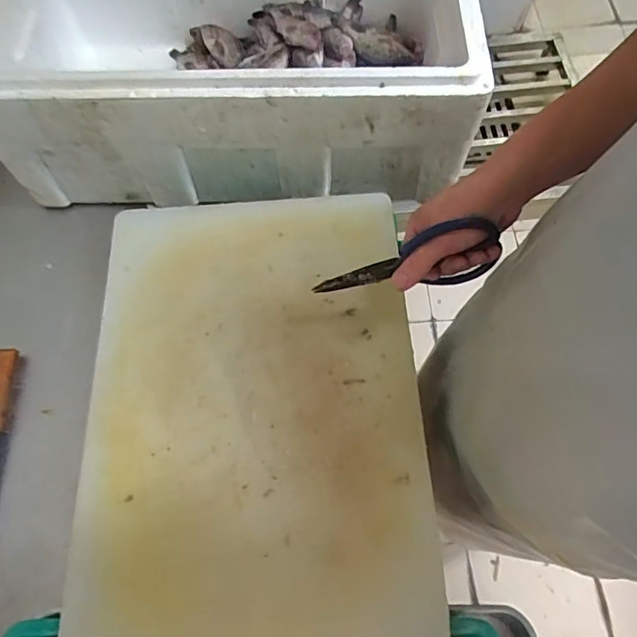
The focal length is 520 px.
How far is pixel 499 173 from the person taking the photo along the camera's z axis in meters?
0.483

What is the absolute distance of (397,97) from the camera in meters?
0.642

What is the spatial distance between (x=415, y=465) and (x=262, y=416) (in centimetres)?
18.2

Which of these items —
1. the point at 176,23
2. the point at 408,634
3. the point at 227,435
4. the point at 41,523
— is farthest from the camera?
the point at 176,23

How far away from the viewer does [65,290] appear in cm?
82.5

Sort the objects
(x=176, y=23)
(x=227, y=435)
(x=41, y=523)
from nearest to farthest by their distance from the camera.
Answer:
1. (x=227, y=435)
2. (x=41, y=523)
3. (x=176, y=23)

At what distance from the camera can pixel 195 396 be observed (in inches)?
24.48

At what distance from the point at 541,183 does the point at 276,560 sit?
462 mm

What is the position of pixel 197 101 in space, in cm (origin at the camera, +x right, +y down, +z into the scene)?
(-15.3, -27.5, 64.8)

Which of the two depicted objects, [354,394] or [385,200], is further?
[385,200]

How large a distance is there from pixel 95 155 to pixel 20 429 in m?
0.405

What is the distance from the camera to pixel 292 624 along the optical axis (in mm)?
521

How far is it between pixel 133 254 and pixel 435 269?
1.347 feet

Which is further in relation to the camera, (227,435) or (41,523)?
(41,523)

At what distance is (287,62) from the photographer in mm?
880

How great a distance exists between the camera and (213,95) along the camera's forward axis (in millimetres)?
642

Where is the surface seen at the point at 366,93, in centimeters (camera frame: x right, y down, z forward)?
(6.0, -28.2, 64.3)

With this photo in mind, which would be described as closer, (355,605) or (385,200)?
(355,605)

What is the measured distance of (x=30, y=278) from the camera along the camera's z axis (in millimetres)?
807

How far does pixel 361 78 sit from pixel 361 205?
162 mm

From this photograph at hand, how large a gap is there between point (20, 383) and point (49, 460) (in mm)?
122

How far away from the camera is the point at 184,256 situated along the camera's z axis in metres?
0.699

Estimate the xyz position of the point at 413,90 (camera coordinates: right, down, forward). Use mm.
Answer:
(118, -284, 643)
